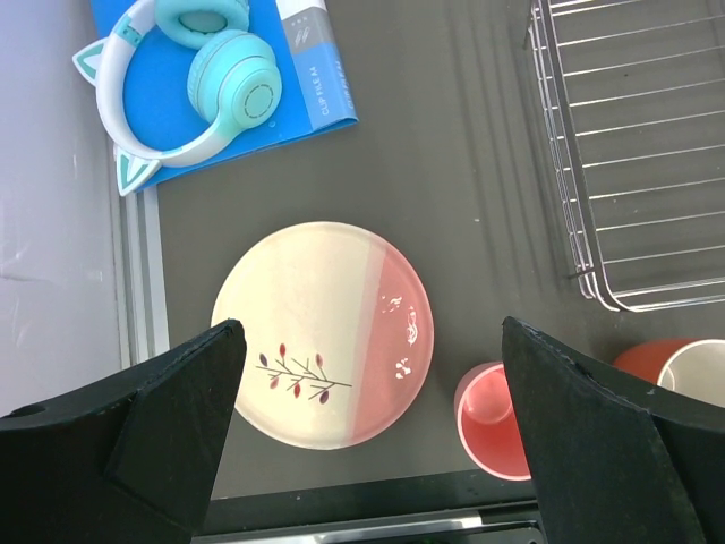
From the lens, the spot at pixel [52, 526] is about 7 cm away.
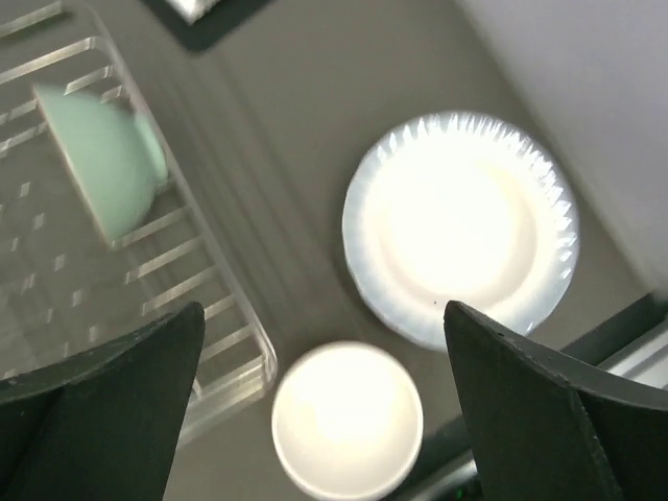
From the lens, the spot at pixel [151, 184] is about 30 cm away.
